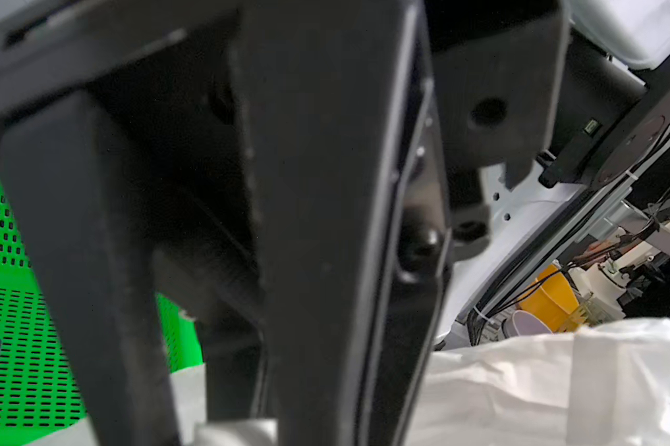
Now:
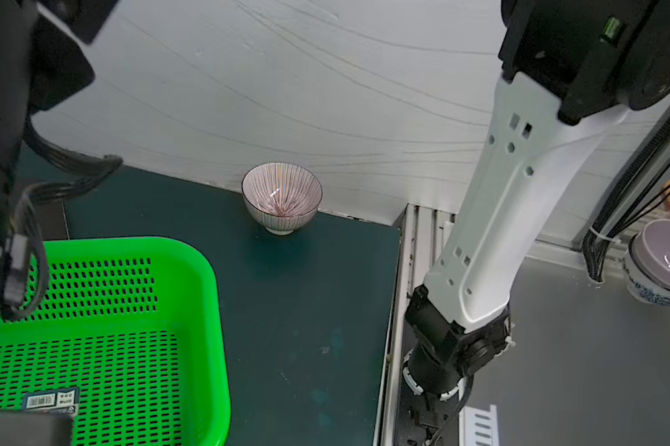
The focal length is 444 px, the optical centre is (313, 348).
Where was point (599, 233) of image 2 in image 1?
[480, 312]
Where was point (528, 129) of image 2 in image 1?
[511, 186]
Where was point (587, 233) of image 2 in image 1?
[471, 310]
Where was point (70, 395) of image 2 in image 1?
out of view
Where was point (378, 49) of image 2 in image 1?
hidden
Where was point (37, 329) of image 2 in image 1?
out of view
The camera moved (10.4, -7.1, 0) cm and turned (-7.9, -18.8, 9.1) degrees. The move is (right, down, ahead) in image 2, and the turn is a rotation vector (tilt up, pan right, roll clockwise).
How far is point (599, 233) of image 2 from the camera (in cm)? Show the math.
Match in image 1: (480, 312)
Lens distortion: small, but non-square pixels can throw off triangulation
Depth ~ 65.2 cm
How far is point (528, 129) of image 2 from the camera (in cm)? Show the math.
Match in image 1: (511, 186)
Lens distortion: small, but non-square pixels can throw off triangulation
Depth ~ 26.1 cm
